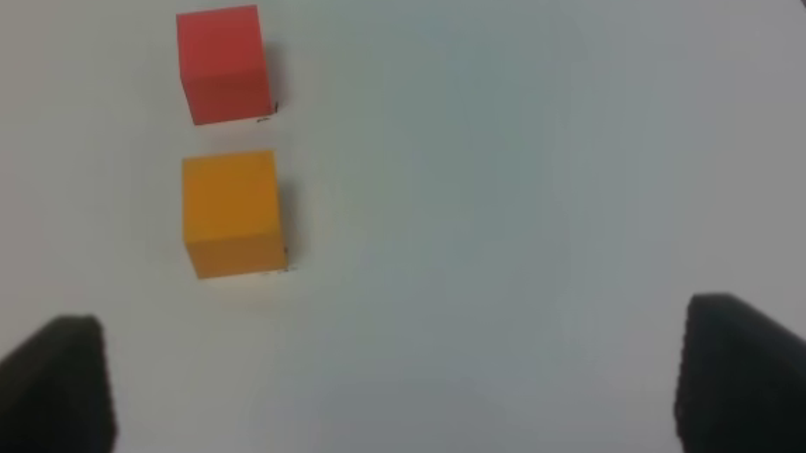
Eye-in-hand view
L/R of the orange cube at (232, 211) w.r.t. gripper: left
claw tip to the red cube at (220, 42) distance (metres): 0.30
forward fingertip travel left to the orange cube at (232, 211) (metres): 0.22
